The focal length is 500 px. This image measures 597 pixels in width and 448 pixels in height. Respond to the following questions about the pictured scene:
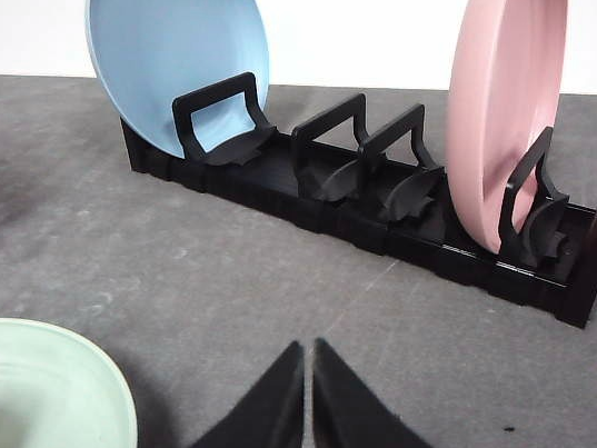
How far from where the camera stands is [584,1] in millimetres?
604

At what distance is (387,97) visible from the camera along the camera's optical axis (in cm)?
66.9

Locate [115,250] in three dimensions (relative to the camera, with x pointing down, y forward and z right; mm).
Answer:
(20, 375, -136)

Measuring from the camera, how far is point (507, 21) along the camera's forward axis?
326 mm

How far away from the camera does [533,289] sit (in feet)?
1.01

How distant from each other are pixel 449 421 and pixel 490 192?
6.72 inches

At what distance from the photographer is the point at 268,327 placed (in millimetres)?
302

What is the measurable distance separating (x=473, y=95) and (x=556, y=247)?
0.508 ft

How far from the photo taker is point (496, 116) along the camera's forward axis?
35.5 cm

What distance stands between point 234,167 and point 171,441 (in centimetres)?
28.0

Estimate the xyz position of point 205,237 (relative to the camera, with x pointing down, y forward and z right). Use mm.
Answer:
(10, 388, -72)

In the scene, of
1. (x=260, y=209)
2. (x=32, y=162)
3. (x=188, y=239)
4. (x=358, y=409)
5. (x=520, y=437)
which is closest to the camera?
(x=358, y=409)

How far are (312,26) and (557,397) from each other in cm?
56.2

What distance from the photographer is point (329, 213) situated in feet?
1.24

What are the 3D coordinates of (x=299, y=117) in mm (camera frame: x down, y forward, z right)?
(-128, 607, 1)

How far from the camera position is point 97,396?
9.72 inches

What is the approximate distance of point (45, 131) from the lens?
58.3 centimetres

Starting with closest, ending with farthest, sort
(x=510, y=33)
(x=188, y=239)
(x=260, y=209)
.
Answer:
(x=510, y=33) < (x=188, y=239) < (x=260, y=209)

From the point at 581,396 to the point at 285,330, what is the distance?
161 millimetres

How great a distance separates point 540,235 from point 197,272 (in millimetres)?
239

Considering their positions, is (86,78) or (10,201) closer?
(10,201)

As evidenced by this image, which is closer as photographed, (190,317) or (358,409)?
(358,409)

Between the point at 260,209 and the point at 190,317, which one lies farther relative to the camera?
the point at 260,209
